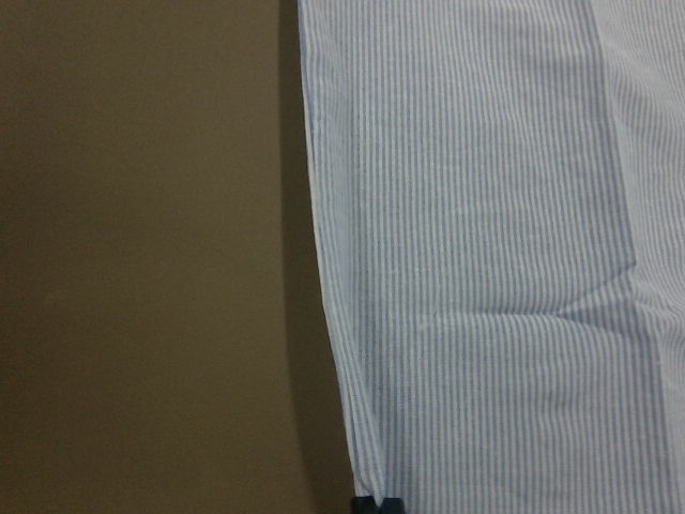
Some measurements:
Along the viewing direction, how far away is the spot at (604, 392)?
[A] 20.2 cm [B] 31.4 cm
[A] 20.2 cm
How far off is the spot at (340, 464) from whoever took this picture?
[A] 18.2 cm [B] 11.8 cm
[A] 18.2 cm
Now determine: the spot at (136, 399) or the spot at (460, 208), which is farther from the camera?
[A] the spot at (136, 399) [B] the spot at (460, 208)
[B] the spot at (460, 208)
